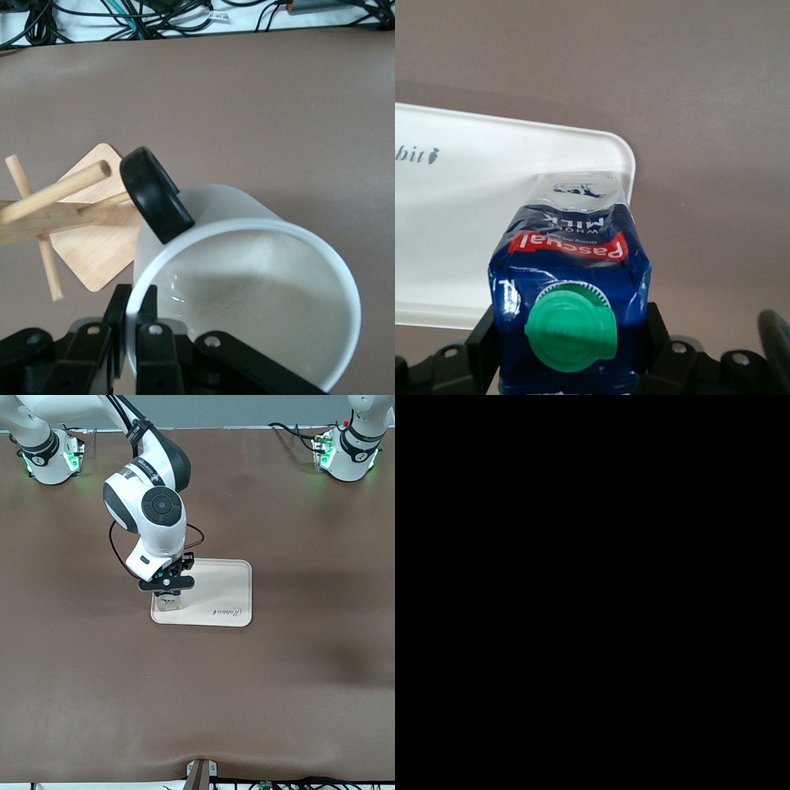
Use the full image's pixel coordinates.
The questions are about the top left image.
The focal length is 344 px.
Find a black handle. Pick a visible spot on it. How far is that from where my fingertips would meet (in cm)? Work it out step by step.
Where the fingertips would meet: pixel (134, 316), depth: about 16.4 cm
Black handle: pixel (154, 193), depth: about 12.3 cm
Ahead = object depth - fingertip depth = 12.3 - 16.4 = -4.1 cm
Right of the fingertips: about 1.0 cm
Down from the fingertips: about -6.0 cm
Distance = sqrt(ahead^2 + right^2 + down^2) = sqrt((-4.1)^2 + 1.0^2 + (-6.0)^2) = 7.3 cm
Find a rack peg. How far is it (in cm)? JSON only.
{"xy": [117, 199], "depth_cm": 46.3}
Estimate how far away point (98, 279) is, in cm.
48.9
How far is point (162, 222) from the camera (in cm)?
12.5
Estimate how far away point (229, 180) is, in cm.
49.0
